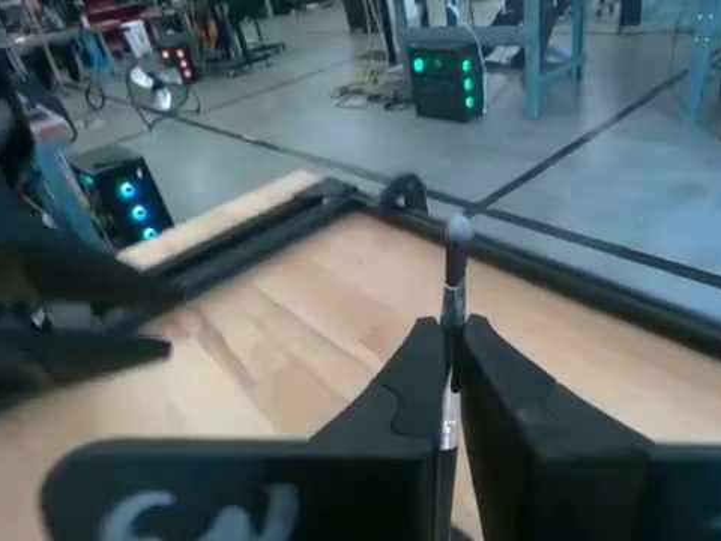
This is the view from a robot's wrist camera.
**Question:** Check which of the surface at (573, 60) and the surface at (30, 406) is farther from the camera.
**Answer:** The surface at (573, 60)

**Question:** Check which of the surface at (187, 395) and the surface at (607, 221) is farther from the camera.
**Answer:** The surface at (607, 221)

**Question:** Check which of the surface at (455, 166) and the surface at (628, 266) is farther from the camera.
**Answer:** The surface at (455, 166)

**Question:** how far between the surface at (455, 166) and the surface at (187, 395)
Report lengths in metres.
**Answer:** 2.84 m

